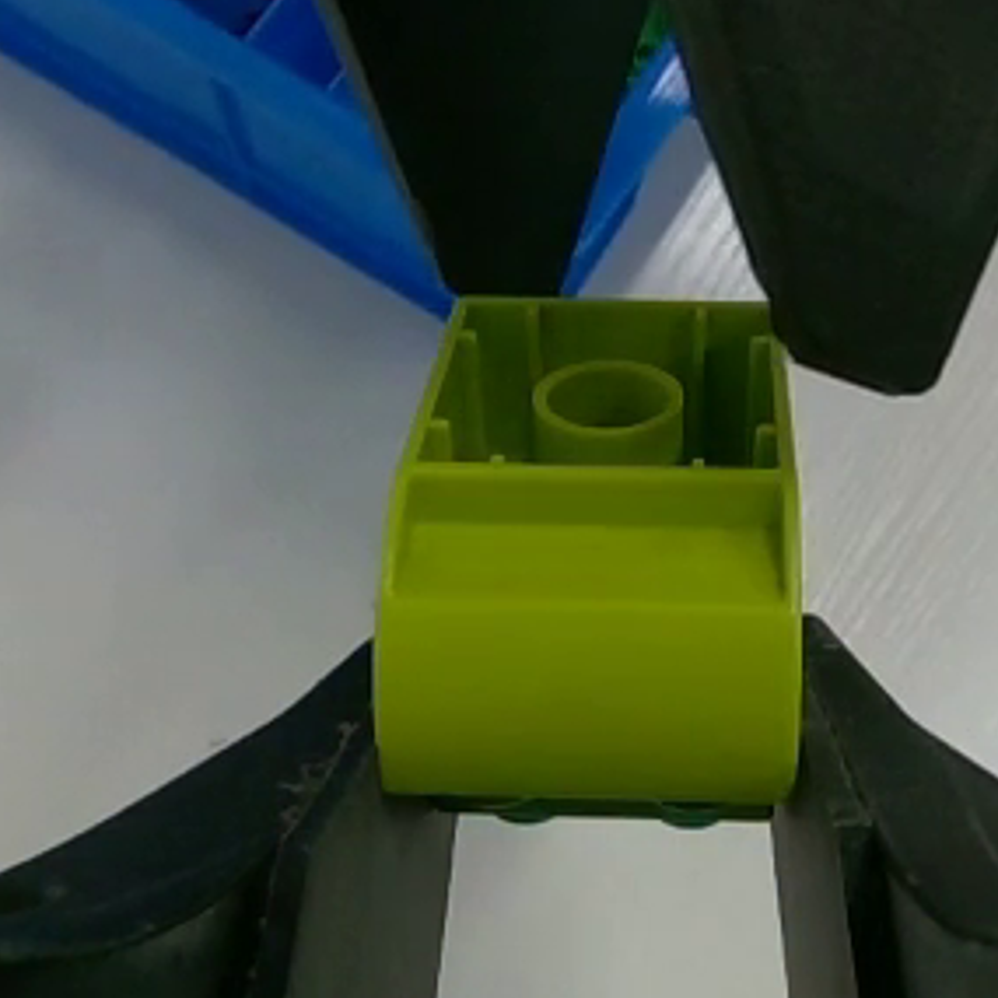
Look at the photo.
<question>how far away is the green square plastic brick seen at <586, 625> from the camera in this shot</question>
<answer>10.0 centimetres.</answer>
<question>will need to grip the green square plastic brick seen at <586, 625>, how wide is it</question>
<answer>3.1 centimetres.</answer>
